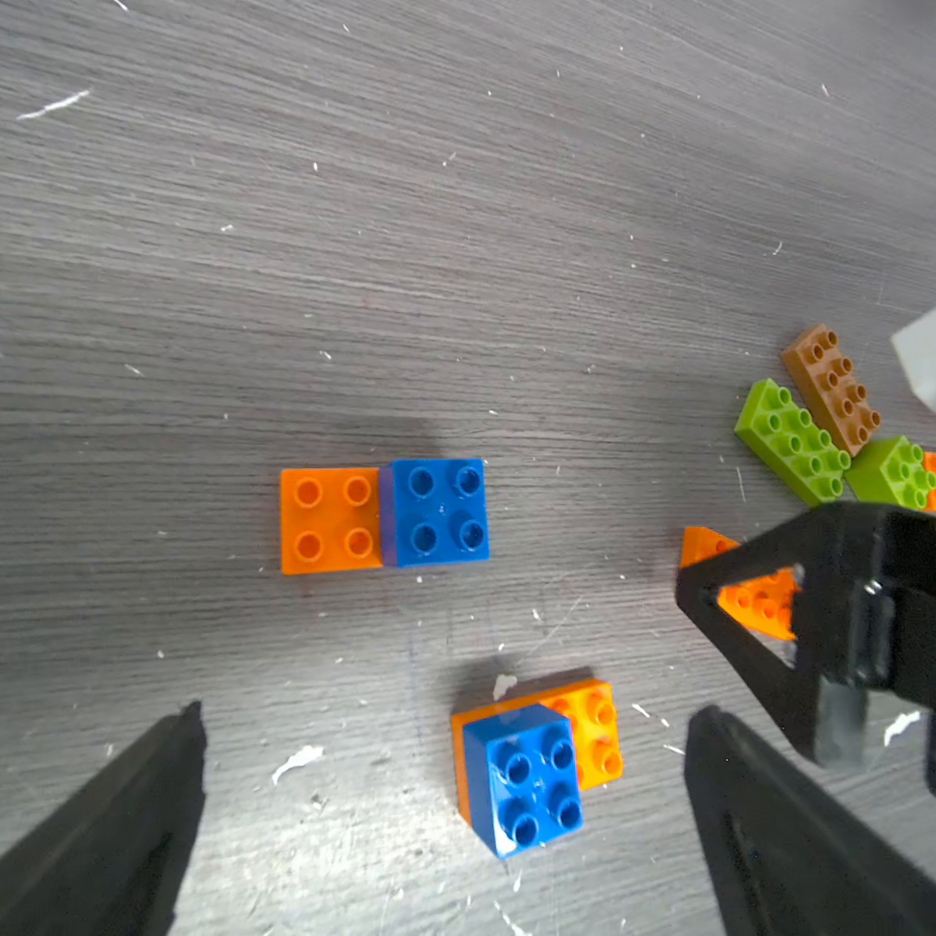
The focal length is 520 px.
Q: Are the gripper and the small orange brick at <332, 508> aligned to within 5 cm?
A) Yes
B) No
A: A
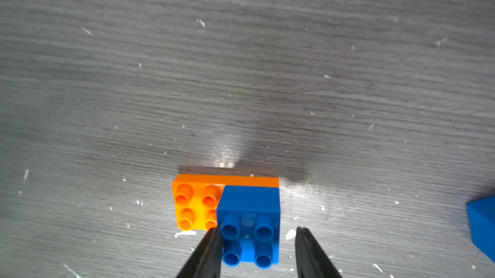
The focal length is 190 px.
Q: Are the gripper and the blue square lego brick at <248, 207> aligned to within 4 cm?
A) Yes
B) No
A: A
